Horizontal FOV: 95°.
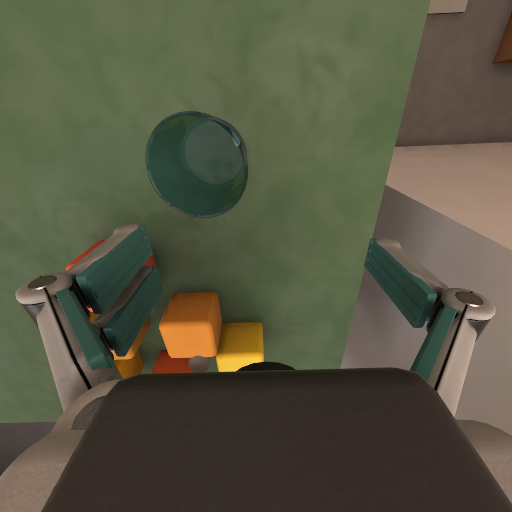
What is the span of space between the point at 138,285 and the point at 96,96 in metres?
0.156

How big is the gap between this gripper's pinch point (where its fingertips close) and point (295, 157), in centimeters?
10.8

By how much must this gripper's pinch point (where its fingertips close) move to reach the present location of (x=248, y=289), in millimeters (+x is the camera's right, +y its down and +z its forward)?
(-11, 39, 135)

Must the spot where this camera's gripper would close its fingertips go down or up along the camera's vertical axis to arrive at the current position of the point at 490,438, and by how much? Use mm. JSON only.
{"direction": "down", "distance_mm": 27}

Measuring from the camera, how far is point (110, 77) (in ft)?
0.548

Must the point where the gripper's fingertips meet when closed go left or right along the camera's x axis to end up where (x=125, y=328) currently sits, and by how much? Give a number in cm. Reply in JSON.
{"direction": "left", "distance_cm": 6.1}

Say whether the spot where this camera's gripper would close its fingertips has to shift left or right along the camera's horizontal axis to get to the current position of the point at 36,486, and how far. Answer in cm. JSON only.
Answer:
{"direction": "left", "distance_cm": 3.2}

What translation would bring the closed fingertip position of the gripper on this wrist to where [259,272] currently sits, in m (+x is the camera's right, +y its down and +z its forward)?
(0.001, 0.018, 0.123)

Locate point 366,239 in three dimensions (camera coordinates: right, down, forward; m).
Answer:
(0.112, -0.017, 0.235)

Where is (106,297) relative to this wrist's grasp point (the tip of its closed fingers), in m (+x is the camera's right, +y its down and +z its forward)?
(-0.061, 0.016, -0.041)

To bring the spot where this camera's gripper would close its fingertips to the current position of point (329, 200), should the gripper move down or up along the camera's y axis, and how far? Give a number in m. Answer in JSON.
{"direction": "up", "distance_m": 0.051}

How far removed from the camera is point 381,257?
115mm

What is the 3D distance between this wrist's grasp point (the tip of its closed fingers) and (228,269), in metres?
0.126

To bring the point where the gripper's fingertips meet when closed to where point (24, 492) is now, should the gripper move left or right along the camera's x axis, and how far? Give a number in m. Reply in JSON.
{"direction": "left", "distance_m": 0.033}

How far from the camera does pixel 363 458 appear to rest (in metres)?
0.016

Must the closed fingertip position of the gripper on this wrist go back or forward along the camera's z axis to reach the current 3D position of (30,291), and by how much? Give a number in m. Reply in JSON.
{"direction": "back", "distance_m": 0.059}

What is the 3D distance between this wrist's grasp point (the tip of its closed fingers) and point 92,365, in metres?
0.093

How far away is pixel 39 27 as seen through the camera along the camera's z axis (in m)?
0.153

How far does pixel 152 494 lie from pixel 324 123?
0.704 feet
